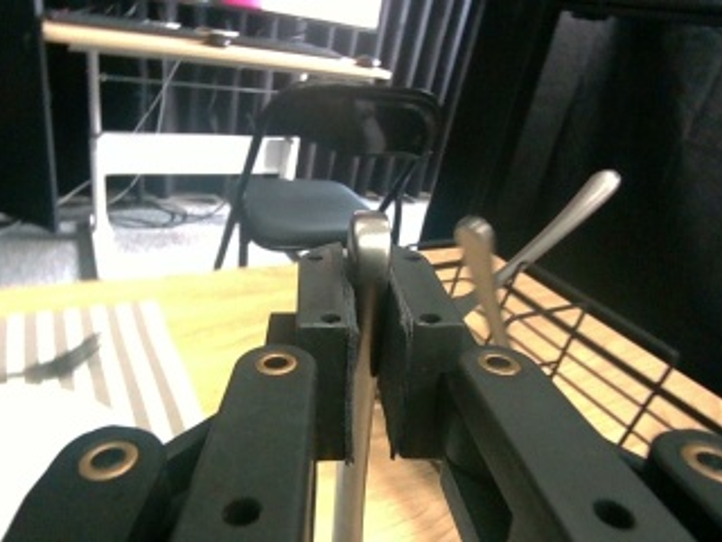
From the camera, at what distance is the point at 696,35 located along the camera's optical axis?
48.70 inches

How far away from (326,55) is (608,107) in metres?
0.921

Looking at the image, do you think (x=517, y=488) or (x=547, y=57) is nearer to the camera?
(x=517, y=488)

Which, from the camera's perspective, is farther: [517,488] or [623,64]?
[623,64]

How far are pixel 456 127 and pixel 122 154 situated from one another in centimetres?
118.5

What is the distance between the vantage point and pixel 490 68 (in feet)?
4.791

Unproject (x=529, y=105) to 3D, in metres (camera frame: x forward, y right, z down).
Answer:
(1.505, 0.494, -0.493)

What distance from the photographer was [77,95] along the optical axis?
1.636 meters

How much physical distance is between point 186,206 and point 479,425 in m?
2.297

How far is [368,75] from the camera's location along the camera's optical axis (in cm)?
157.7

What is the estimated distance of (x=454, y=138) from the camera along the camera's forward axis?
61.95 inches

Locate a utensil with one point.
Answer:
(357, 373)

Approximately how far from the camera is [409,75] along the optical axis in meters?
2.413

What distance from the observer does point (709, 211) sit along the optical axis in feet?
4.068

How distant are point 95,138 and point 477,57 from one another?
1246 mm

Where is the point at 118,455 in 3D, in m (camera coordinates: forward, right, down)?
(0.056, -0.029, 0.022)

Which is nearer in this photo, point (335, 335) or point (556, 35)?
point (335, 335)

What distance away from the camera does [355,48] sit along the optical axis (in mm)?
2186
